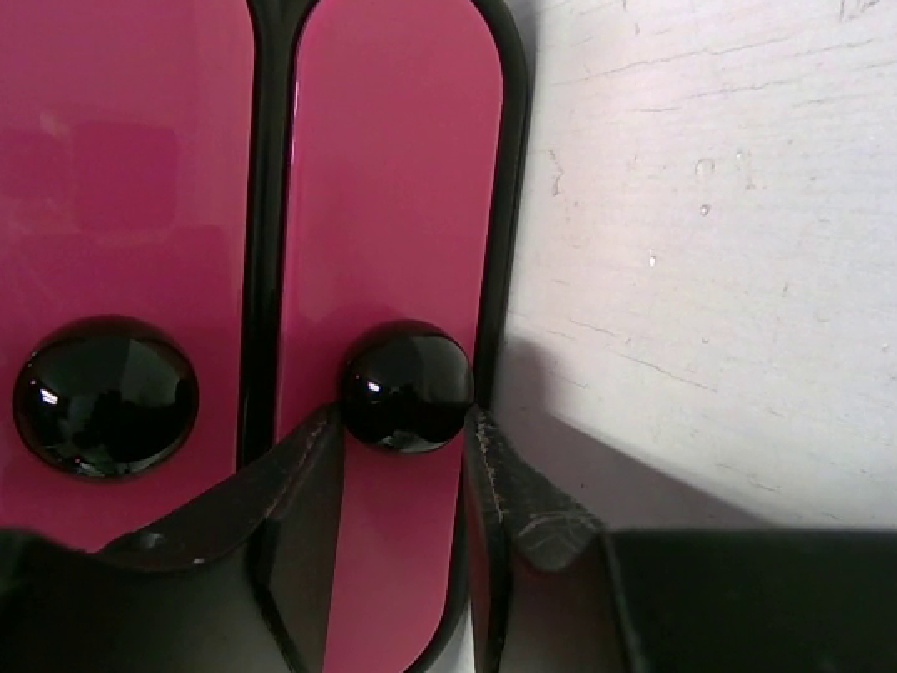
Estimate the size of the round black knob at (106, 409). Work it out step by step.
Real size ≈ 2.9 cm
Endpoints: (106, 318), (106, 478)
Size in pixels = 478 - 318 = 160 px
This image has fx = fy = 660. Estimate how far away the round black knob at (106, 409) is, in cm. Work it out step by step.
Depth = focal length * real size / size in pixels = 660 * 2.9 / 160 = 12.0 cm
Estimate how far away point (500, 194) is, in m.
0.156
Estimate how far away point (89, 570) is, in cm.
4.3
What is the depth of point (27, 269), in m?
0.117
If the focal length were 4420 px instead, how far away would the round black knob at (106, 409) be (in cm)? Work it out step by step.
Depth = focal length * real size / size in pixels = 4420 * 2.9 / 160 = 80.1 cm
